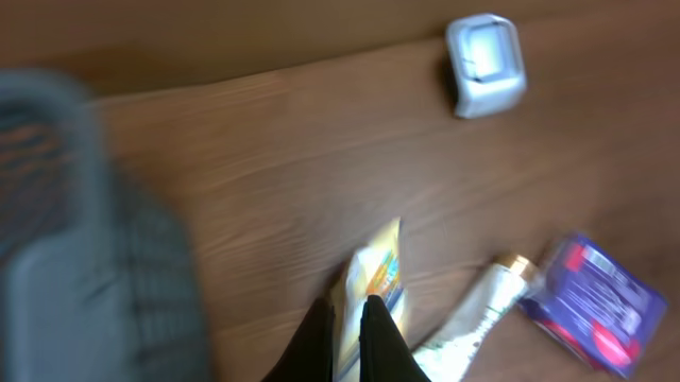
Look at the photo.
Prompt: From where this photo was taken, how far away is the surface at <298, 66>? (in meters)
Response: Roughly 0.58 meters.

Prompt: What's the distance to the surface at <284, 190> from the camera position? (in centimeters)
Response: Roughly 52 centimeters.

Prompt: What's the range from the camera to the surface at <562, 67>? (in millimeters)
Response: Roughly 590 millimeters.

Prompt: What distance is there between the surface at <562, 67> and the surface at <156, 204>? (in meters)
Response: Roughly 0.66 meters.

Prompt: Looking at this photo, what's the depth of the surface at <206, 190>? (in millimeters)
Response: Roughly 518 millimeters.

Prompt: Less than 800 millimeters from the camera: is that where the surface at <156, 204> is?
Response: Yes.

